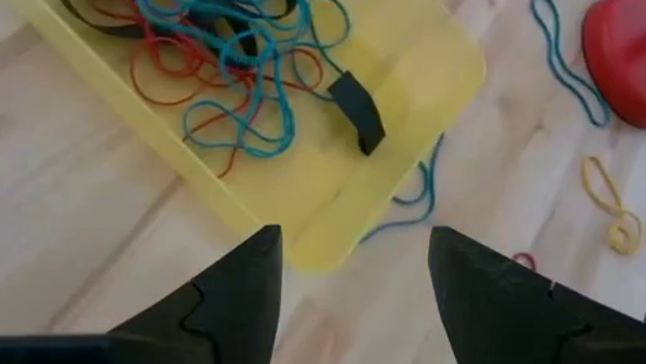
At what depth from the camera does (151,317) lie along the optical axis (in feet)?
0.206

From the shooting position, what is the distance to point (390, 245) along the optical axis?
30.4cm

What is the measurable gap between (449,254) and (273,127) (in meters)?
0.204

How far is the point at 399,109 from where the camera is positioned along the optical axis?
32.8 centimetres

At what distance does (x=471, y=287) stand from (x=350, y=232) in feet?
0.474

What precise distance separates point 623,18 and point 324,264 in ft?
1.385

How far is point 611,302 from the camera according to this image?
0.382m

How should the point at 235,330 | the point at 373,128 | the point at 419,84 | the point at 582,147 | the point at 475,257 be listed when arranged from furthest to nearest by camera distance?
the point at 582,147 > the point at 419,84 > the point at 373,128 > the point at 475,257 > the point at 235,330

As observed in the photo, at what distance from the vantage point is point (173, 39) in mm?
251

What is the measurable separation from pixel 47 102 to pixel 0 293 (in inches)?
3.87

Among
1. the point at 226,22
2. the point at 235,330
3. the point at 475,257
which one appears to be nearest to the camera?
the point at 235,330

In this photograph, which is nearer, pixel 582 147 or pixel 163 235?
pixel 163 235

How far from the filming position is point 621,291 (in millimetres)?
391

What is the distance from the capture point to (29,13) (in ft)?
0.726

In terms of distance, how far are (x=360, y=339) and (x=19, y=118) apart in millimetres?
230

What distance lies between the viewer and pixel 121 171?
0.241 metres

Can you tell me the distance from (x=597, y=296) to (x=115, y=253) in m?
0.375

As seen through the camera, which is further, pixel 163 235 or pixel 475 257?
pixel 163 235

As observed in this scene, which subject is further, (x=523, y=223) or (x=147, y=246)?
(x=523, y=223)

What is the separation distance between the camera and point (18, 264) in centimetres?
21.4

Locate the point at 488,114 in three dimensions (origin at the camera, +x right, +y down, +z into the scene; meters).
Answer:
(0.137, -0.056, 0.367)

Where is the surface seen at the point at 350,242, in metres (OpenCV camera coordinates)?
(0.013, 0.029, 0.217)

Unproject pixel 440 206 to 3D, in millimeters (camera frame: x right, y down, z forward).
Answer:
(86, 18, 328)
